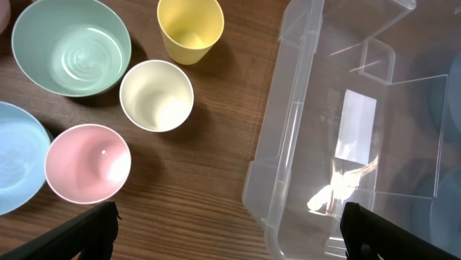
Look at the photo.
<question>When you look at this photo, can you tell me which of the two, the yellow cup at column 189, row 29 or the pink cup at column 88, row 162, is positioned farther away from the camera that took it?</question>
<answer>the yellow cup</answer>
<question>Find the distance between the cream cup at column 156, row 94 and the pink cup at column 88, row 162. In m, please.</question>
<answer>roughly 0.123 m</answer>
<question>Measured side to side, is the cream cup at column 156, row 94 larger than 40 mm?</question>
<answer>yes</answer>
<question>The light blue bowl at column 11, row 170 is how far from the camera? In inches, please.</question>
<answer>roughly 10.9 in</answer>
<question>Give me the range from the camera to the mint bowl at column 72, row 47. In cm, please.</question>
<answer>roughly 30.5 cm</answer>
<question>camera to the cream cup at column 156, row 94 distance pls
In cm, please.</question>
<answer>roughly 32.6 cm</answer>
